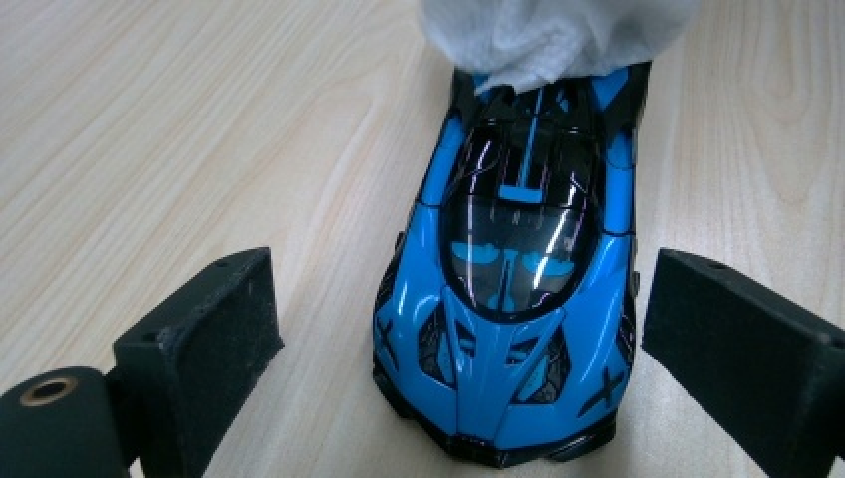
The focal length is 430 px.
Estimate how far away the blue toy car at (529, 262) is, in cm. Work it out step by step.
Real size ≈ 6.4 cm
Opposite edges: (394, 256), (631, 268)
Apparent size = √((631 − 394)² + (268 − 256)²) = 237 px
Distance = focal length × real size ÷ apparent size = 430 × 6.4 ÷ 237 = 11.6 cm
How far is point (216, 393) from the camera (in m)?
0.071
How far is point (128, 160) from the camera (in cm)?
19.6
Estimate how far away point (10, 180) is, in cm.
20.0
